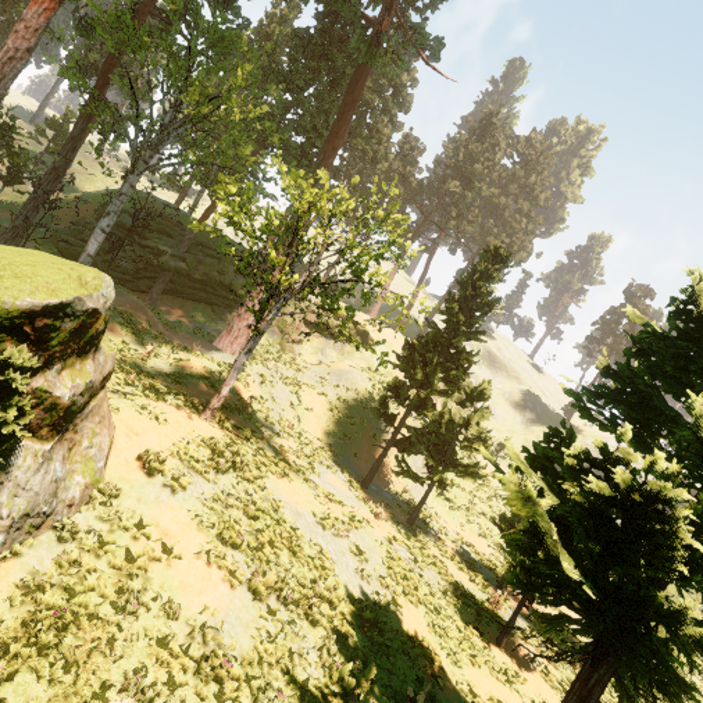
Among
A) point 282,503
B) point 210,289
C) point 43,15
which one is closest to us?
point 282,503

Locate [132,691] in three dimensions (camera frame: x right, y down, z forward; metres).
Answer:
(-3.52, 5.42, 7.46)

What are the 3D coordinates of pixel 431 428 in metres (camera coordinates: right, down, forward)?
(4.33, 4.11, 24.53)

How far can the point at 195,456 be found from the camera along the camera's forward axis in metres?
13.0

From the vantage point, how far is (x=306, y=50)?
1255 inches

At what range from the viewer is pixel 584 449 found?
6902mm

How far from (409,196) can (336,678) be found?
56.0 m

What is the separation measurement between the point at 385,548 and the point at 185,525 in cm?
908

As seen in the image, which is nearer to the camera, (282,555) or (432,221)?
(282,555)

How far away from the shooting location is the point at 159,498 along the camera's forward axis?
1096cm

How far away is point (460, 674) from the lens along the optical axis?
553 inches

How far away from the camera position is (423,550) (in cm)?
2089

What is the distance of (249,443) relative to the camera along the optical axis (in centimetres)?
1598

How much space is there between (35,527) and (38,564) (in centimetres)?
67

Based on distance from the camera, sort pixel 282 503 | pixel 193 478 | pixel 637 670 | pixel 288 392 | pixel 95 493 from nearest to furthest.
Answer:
pixel 637 670
pixel 95 493
pixel 193 478
pixel 282 503
pixel 288 392

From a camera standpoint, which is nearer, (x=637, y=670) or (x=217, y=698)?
(x=637, y=670)

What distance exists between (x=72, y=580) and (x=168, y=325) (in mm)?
25811

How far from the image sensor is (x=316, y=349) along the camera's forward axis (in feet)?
134

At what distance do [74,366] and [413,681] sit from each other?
38.1 feet

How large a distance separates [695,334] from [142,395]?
47.7 ft

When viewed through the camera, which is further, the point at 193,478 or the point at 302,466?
the point at 302,466

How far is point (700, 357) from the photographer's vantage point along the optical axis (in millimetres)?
8232

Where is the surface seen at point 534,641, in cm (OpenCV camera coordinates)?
(749, 1182, 1917)
